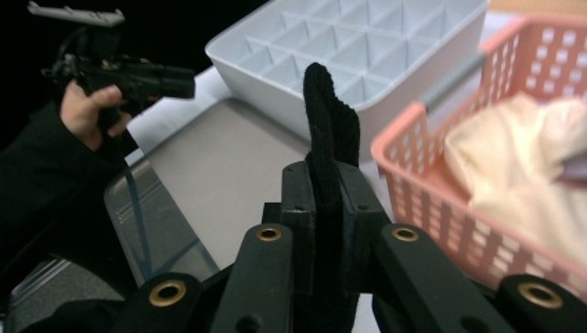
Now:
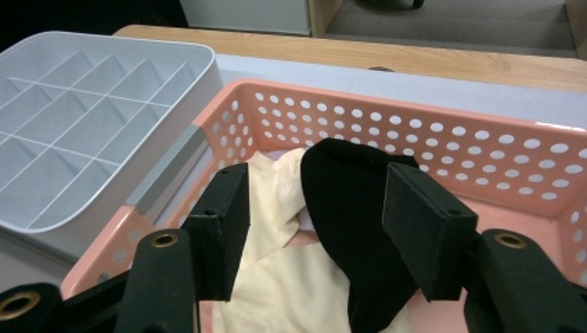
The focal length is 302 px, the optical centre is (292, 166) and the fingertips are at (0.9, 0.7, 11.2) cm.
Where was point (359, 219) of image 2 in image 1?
out of view
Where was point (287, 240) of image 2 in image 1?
[547, 181]
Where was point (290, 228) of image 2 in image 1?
[550, 171]
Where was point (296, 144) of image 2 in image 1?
[564, 94]
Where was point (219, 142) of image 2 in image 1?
[490, 74]
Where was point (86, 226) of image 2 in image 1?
[376, 116]
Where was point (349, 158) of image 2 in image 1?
out of view
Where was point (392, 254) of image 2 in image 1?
out of view
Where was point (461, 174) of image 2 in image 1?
out of view
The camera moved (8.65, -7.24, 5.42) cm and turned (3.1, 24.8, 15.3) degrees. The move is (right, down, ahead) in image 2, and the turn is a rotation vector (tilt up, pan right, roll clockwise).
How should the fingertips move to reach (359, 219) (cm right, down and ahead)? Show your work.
Same point in image 1: out of view, so can't triangulate
Estimated depth ≈ 21.6 cm
Right of the camera = (x - centre x) * depth / focal length = (359 - 292) * 21.6 / 302 = 4.8 cm
Down from the camera = (y - centre y) * depth / focal length = (219 - 166) * 21.6 / 302 = 3.8 cm
From the fingertips = (right, down, depth) - fingertips = (4.8, 3.8, 21.6) - (0.9, 0.7, 11.2) = (3.9, 3.1, 10.4) cm
If I closed now, would that point be between the fingertips? no
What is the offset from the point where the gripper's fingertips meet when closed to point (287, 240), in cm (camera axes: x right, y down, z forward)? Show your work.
Same point in image 1: (547, 181)
Lens distortion: small
With the camera's turn undone = (547, 181) rotated by (-3.1, -24.8, -15.3) degrees = (374, 154)
Parallax in x = 374 - 287 = 87 px
Pixels from centre = 374 - 292 = 82 px
Depth = (focal length * move right - pixels from centre * move ahead) / parallax = (302 * 8.65 - 82 * 5.42) / 87 = (2612.3 - 444.44) / 87 = 2167.86 / 87 = 24.9 cm
Right of the camera = (x - centre x) * depth / focal length = (287 - 292) * 24.9 / 302 = -0.4 cm
Down from the camera = (y - centre y) * depth / focal length = (240 - 166) * 24.9 / 302 = 6.1 cm
From the fingertips = (right, down, depth) - fingertips = (-0.4, 6.1, 24.9) - (0.9, 0.7, 11.2) = (-1.3, 5.4, 13.7) cm
If I closed now, would that point be between the fingertips? no
